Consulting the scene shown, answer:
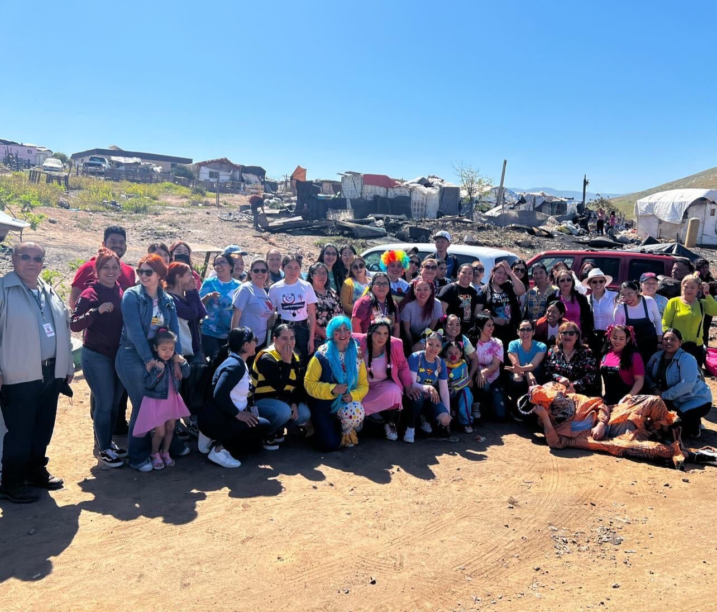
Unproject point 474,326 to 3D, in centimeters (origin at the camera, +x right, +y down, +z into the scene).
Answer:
(141, 25, 667)

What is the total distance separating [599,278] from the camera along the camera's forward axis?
6.84 metres

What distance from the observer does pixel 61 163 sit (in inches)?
1919

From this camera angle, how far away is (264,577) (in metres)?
3.38

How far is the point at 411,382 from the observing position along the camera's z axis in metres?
5.83

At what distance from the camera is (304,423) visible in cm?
563

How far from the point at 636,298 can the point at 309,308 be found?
3.85 m

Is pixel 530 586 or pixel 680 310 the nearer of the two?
pixel 530 586

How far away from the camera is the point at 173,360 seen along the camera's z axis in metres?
4.81

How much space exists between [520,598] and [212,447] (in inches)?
119

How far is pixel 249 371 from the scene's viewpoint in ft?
18.1

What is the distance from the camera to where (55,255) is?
14023 millimetres

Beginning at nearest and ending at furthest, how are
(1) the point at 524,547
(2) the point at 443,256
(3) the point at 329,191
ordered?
(1) the point at 524,547
(2) the point at 443,256
(3) the point at 329,191

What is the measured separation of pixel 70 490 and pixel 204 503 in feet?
3.60

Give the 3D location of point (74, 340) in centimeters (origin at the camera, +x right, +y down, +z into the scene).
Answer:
(-378, 46, 735)

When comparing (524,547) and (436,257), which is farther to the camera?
(436,257)

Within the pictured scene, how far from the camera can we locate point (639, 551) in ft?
12.3

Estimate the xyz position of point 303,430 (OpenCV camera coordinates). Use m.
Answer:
(-0.58, 1.30, 5.77)

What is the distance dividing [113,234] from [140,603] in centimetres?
353

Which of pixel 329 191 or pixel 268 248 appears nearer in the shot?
pixel 268 248

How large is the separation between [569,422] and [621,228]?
3374 cm

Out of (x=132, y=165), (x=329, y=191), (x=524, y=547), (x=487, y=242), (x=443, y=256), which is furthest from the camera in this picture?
(x=132, y=165)

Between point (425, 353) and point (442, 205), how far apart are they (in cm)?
3131
